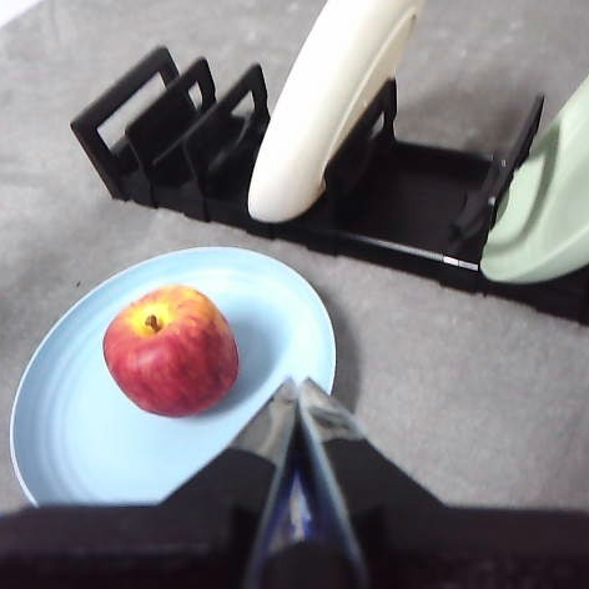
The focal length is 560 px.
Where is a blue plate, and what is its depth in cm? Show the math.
Pixel: (84, 444)
Edges: (15, 466), (303, 281)
Span in pixels = sqrt((303 - 15)**2 + (466 - 281)**2) = 342 px
Actual span ~ 20.2 cm
Depth = focal length * actual span / span in pixels = 560 * 20.2 / 342 = 33.1 cm
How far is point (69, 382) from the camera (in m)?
0.368
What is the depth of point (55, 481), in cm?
32.4
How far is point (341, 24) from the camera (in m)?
0.269
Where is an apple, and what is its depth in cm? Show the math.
Pixel: (170, 352)
Edges: (137, 300), (208, 407)
Span in pixels = sqrt((208 - 137)**2 + (407 - 300)**2) = 128 px
Actual span ~ 7.3 cm
Depth = focal length * actual span / span in pixels = 560 * 7.3 / 128 = 31.9 cm
